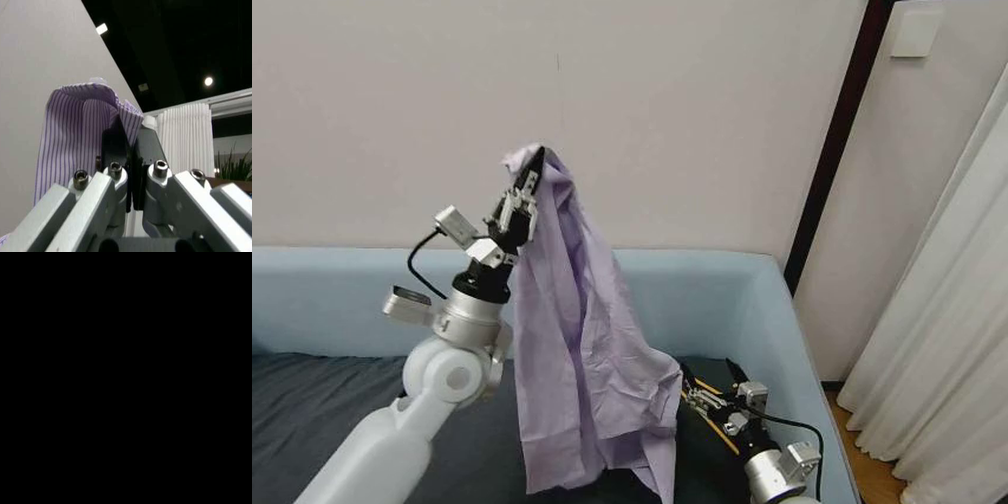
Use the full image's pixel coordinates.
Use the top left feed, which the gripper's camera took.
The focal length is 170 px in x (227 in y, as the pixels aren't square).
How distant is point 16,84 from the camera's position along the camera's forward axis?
0.573m

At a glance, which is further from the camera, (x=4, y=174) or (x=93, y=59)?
(x=93, y=59)

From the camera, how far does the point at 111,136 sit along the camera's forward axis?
0.129m

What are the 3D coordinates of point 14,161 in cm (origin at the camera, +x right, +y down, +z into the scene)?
(-37.8, 9.1, 54.0)

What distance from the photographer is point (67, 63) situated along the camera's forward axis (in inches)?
31.90

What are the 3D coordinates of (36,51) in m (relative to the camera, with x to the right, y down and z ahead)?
(-0.365, -0.229, 0.662)

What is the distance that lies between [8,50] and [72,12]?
41.4 centimetres

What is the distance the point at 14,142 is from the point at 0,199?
142mm

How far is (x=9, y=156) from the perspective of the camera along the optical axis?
52.6 centimetres

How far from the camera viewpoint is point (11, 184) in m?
0.521

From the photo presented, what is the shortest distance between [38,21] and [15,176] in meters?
0.477

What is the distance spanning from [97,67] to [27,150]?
566 mm

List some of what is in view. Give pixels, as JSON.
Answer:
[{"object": "shirt", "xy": [76, 131]}]

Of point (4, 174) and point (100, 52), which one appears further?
point (100, 52)

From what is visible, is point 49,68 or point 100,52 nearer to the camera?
point 49,68

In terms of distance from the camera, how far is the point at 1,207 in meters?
0.486

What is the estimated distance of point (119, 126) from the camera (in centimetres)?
13.7

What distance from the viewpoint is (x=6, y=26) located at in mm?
558
